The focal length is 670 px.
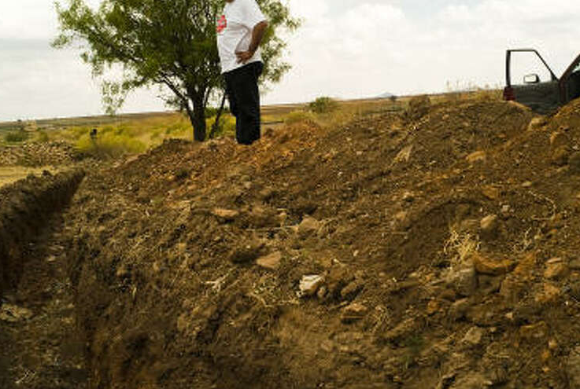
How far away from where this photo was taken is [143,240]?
5900 millimetres

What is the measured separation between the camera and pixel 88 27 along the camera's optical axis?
64.0 feet

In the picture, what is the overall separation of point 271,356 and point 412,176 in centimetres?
204

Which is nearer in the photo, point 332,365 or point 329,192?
point 332,365

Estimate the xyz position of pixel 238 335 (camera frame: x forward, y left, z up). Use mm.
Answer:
(3859, 296, -823)

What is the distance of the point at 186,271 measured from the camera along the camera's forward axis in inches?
188

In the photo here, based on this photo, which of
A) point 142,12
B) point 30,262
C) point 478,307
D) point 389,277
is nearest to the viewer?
point 478,307

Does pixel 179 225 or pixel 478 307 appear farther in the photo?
pixel 179 225

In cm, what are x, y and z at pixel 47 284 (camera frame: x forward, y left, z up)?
(879, 313, -117)

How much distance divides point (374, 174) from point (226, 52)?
2537mm

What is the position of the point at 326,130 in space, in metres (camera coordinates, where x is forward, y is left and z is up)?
(7.98, -0.44, 0.77)

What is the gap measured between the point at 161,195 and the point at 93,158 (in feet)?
61.0

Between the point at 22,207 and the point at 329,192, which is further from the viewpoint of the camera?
the point at 22,207

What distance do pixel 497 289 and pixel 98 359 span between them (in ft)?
12.2

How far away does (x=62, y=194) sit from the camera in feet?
46.7

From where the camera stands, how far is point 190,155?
8963 millimetres

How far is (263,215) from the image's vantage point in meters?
5.16

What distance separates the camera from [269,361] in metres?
3.53

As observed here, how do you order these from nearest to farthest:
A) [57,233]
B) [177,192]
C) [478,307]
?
[478,307] < [177,192] < [57,233]

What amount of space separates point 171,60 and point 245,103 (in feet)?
40.3

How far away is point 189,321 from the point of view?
4.31 metres

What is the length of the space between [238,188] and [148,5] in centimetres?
1451

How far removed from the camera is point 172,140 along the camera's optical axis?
1102cm
